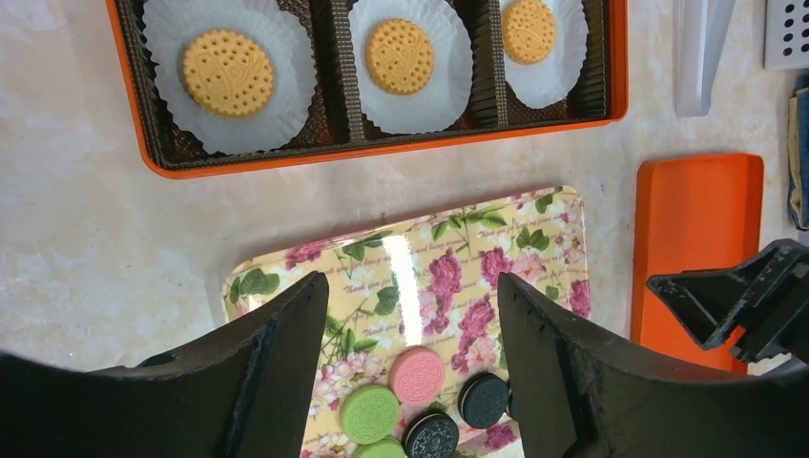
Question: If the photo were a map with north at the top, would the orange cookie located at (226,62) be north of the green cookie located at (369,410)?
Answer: yes

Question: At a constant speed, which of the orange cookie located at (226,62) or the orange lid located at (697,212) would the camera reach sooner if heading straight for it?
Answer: the orange cookie

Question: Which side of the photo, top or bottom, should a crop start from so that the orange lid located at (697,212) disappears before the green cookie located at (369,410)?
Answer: top

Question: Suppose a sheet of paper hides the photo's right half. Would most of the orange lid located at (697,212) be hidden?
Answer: yes

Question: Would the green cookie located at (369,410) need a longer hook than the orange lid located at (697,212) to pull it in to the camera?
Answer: no

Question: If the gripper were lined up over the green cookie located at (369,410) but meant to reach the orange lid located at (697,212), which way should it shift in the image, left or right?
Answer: right

